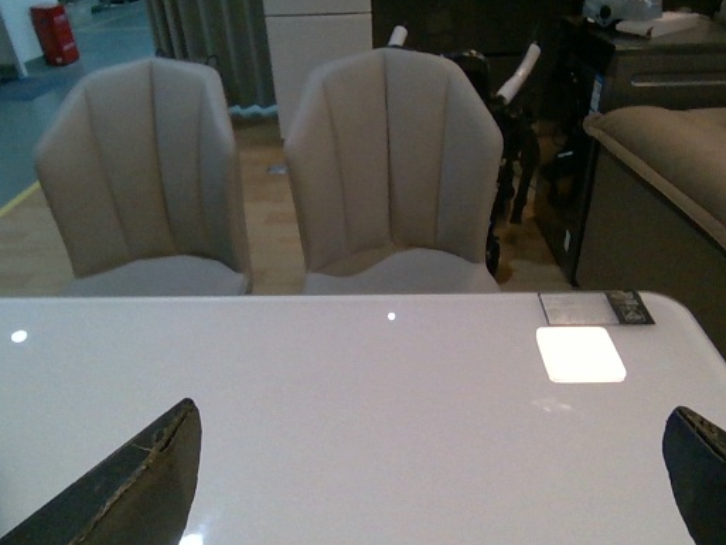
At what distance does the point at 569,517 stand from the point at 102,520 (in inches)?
19.54

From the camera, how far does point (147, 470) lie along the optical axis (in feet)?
0.264

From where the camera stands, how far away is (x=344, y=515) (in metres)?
0.490

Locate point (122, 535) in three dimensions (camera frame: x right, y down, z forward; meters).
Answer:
(-0.032, 0.035, 0.074)

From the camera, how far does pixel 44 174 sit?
110.6 centimetres

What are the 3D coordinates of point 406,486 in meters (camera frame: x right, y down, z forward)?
(0.041, 0.200, 0.517)

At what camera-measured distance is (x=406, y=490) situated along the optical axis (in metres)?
0.514

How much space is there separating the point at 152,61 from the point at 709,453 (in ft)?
4.003

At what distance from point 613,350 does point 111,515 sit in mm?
701

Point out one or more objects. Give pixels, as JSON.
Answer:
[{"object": "chairs", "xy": [385, 162]}]

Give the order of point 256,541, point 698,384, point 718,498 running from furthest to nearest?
point 698,384, point 256,541, point 718,498

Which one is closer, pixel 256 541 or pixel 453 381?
pixel 256 541

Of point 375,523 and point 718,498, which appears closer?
point 718,498

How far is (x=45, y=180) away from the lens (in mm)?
1109

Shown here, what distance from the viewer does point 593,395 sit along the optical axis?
615mm

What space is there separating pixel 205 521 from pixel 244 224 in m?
0.759

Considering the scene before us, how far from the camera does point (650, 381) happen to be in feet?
2.067

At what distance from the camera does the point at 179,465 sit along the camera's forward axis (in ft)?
0.293
